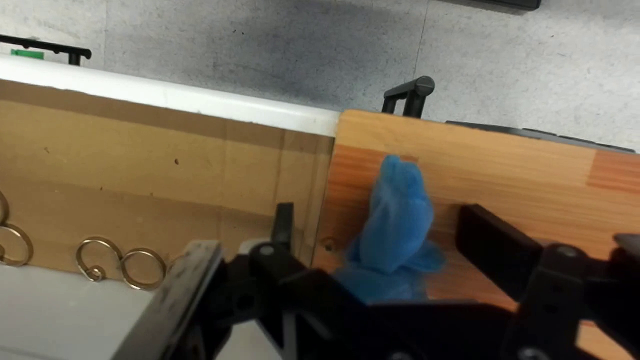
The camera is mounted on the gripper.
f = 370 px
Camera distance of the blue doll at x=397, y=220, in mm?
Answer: The camera is 137mm from the blue doll at x=397, y=220.
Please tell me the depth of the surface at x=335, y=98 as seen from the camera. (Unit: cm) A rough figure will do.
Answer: It's roughly 74cm from the lens.
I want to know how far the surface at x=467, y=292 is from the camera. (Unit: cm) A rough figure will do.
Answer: Approximately 18cm.
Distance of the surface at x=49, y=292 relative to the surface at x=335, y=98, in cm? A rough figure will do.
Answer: Looks like 58cm.
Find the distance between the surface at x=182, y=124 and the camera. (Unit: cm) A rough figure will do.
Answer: Roughly 26cm from the viewpoint.
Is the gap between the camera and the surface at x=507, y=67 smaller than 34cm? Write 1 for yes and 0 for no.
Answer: 0
